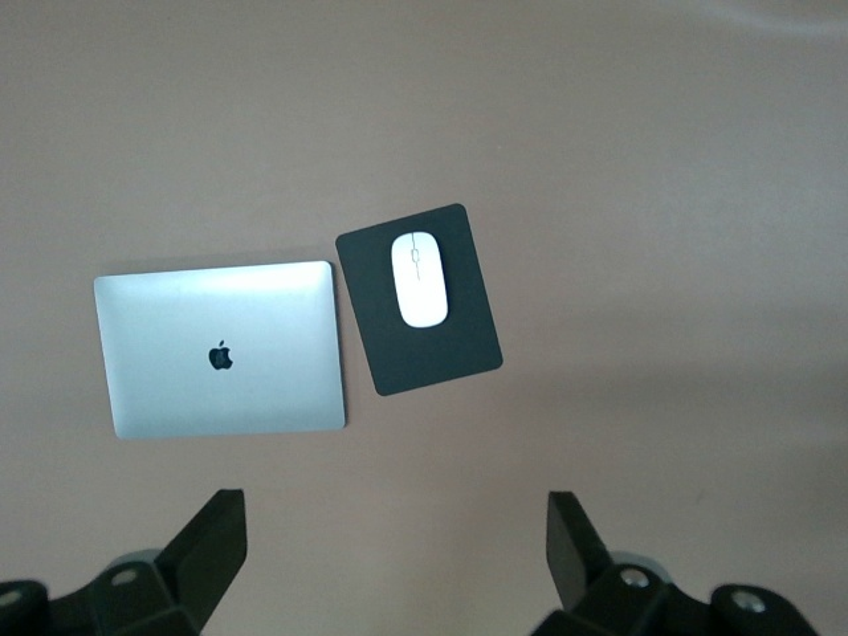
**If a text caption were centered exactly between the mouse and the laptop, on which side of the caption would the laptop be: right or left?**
Left.

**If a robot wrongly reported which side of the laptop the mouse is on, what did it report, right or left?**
Left.

